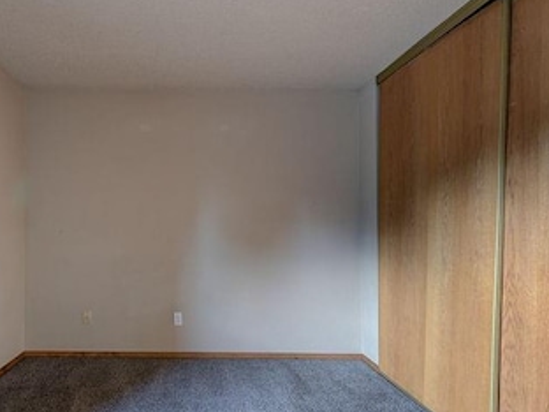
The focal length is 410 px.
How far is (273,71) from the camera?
3.30m

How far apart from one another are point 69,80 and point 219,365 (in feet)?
8.77

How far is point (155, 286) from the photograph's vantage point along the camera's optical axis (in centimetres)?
350

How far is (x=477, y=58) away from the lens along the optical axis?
96.8 inches

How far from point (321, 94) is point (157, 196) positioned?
1.71 metres

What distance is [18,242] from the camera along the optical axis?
315cm

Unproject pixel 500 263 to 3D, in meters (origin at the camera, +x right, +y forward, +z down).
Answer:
(1.06, 2.27, 0.29)

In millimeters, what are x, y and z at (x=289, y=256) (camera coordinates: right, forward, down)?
(85, 3700, 447)

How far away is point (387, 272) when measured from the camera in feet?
11.2

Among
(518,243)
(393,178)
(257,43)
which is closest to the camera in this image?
(518,243)

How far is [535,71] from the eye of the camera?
6.86 feet

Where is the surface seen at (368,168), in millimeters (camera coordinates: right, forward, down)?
(738, 3741, -312)

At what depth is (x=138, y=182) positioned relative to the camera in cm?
349

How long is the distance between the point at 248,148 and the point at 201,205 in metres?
0.65

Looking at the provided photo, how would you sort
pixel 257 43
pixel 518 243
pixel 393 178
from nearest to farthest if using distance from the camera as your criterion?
pixel 518 243 < pixel 257 43 < pixel 393 178

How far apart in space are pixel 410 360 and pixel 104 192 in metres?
2.72

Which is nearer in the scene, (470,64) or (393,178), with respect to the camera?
(470,64)

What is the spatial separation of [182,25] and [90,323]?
254cm

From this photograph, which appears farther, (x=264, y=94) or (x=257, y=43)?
(x=264, y=94)

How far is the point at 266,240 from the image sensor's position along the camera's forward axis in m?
3.68

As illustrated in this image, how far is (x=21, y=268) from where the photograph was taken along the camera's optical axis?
3.20 metres

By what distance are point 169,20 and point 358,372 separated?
2.92 metres

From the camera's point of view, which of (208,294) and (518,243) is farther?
(208,294)
